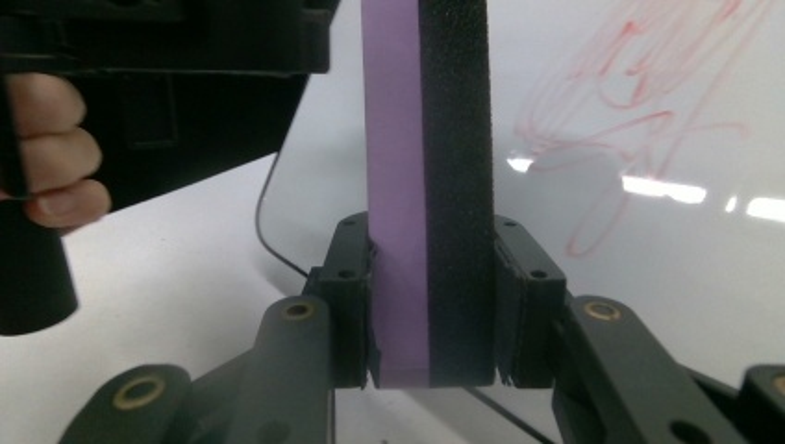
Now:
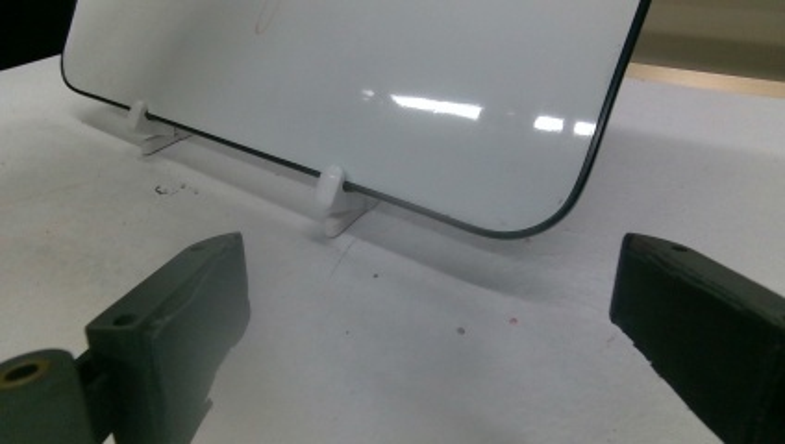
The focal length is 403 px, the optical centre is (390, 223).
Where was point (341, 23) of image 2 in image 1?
out of view
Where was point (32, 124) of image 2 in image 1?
[215, 276]
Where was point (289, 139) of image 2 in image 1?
out of view
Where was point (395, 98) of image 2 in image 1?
out of view
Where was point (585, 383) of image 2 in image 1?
out of view
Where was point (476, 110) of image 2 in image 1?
out of view
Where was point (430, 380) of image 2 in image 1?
out of view
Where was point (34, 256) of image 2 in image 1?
out of view
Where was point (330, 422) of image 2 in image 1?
out of view
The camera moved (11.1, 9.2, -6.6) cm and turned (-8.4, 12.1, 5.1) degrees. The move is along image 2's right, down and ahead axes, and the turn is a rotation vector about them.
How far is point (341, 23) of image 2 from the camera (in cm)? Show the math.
In image 1: out of view, so can't triangulate
Estimated depth: about 19.9 cm
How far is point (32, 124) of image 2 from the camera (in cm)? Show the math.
In image 1: (215, 276)
Lens distortion: small
Without the rotation = (215, 276) rotated by (8.4, -12.1, -5.1) degrees = (108, 240)
Disparity in y = 240 - 124 = 116 px
Pixels from centre = 240 - 223 = 17 px
Depth = (focal length * move down - pixels from centre * move ahead) / disparity = (403 * 9.2 - 17 * (-6.6)) / 116 = (3707.6 - (-112.2)) / 116 = 3819.8 / 116 = 32.9 cm
